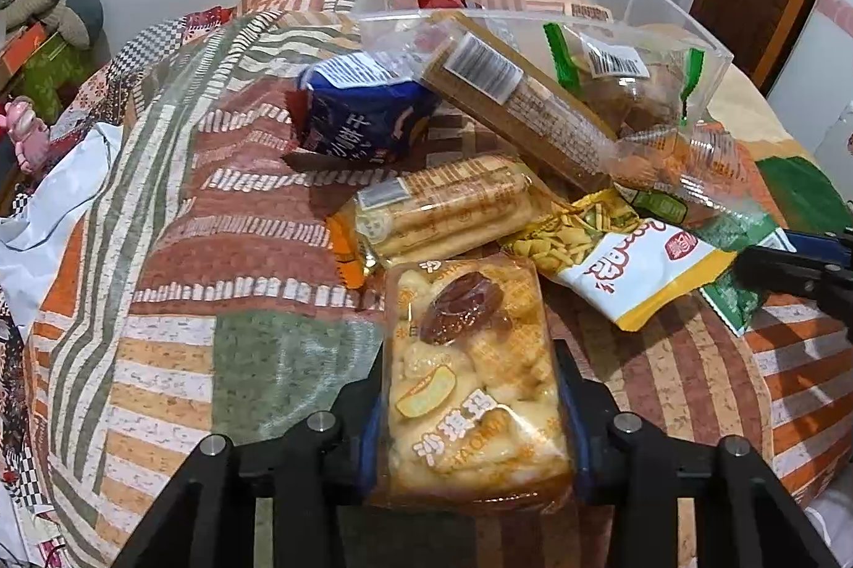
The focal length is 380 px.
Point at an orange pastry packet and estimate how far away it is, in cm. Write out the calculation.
Position in the image: (469, 380)
Edge pixels: (383, 382), (558, 382)
Size in pixels = 558 - 383 = 175 px
Actual size ≈ 4.4 cm
Distance from the camera = focal length · actual size / size in pixels = 380 · 4.4 / 175 = 9.6 cm
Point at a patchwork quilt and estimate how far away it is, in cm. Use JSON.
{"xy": [228, 256], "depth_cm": 14.8}
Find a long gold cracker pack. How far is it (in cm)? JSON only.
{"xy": [525, 100], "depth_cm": 16.2}
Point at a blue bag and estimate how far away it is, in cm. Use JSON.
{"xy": [358, 114], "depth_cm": 15.3}
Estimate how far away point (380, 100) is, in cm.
15.4
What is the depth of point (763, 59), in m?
0.93
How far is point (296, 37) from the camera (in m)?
0.27
